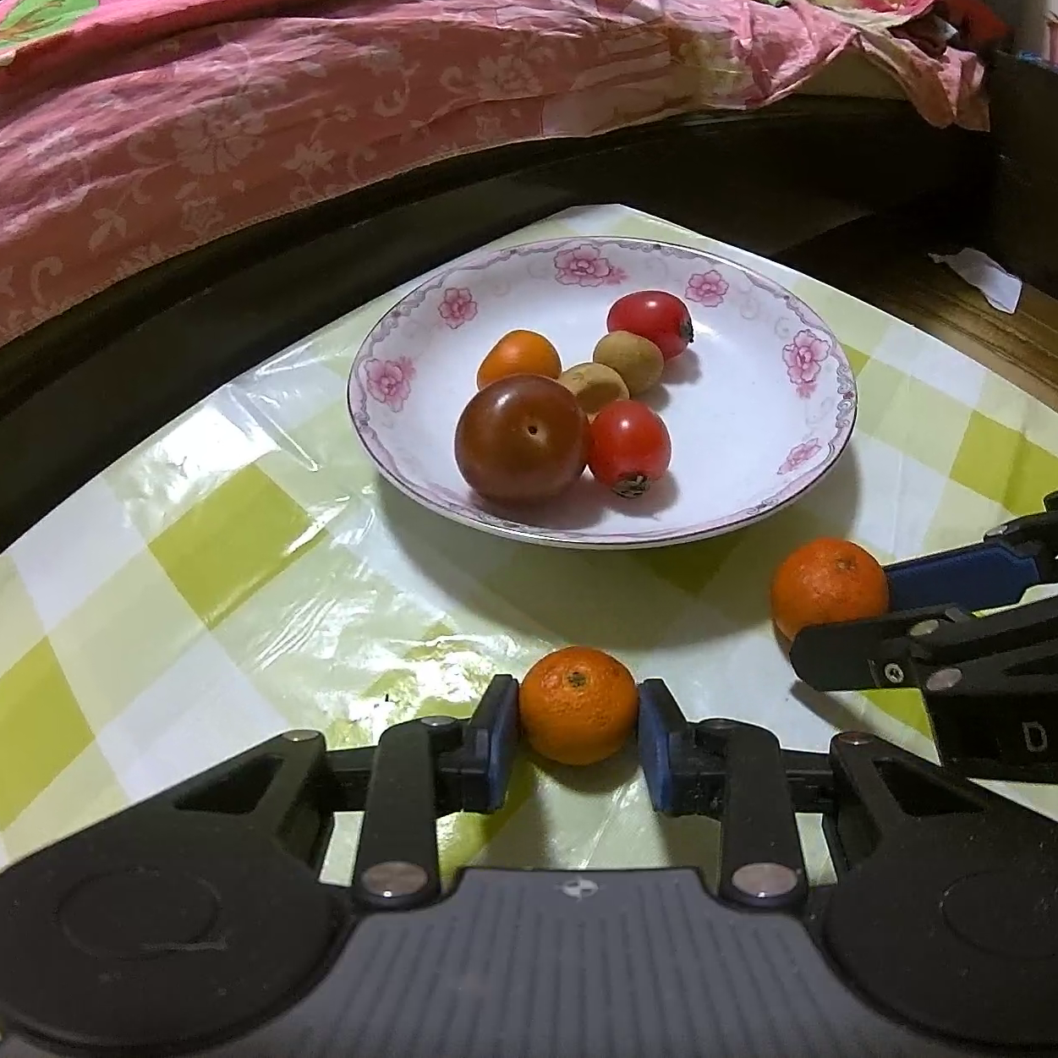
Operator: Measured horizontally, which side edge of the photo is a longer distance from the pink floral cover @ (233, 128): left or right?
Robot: right
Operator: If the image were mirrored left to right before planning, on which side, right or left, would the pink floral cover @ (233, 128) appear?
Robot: right
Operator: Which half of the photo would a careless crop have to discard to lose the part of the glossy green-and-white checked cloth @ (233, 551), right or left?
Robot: left
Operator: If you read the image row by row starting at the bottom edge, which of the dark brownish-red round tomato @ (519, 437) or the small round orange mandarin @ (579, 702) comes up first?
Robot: the small round orange mandarin
